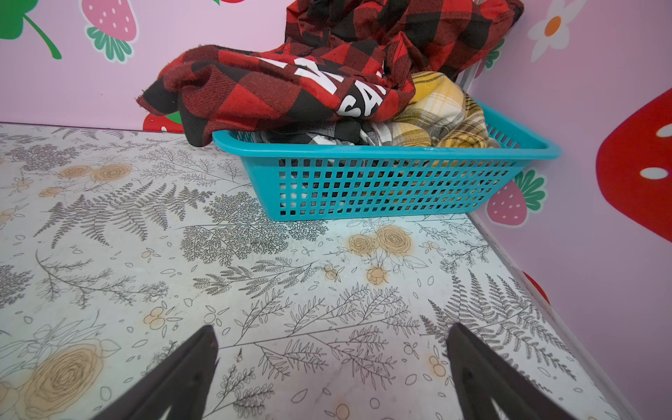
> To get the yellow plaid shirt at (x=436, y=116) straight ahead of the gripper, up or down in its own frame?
Up.
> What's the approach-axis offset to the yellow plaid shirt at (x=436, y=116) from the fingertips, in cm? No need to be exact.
27 cm.
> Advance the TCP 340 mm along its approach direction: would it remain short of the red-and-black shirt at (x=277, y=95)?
No.
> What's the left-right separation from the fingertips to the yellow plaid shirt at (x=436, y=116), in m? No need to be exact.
0.14 m right.
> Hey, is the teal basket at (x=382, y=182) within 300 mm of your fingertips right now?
Yes.
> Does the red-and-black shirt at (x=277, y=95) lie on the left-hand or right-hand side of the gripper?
Left.
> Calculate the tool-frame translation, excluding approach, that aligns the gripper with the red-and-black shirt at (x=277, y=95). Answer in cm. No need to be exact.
4 cm left, 8 cm up.
